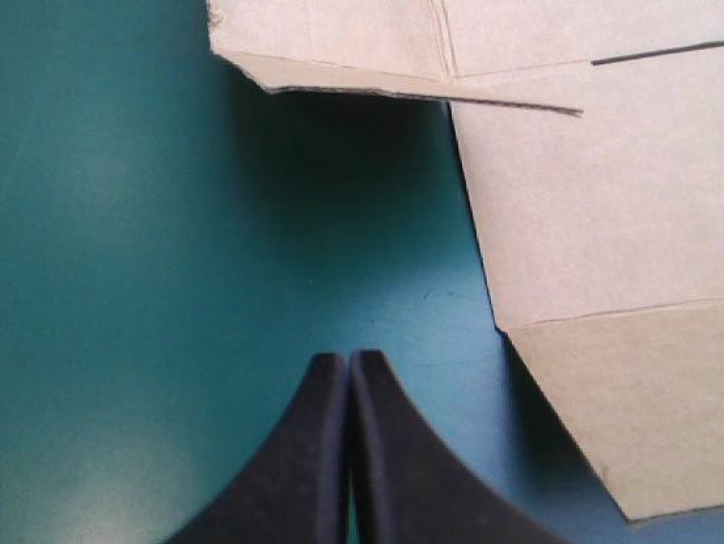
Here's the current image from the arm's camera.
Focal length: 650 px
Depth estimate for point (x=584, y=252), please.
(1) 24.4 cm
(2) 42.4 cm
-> (1)
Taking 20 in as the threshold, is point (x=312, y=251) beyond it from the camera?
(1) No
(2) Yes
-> (1)
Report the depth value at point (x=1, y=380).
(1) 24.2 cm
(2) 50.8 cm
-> (1)
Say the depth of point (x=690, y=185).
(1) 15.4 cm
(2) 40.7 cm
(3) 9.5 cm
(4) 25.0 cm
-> (4)
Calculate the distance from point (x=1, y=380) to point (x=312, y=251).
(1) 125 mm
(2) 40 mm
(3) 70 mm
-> (1)
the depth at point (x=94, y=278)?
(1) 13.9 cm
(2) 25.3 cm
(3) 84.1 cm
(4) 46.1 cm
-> (2)
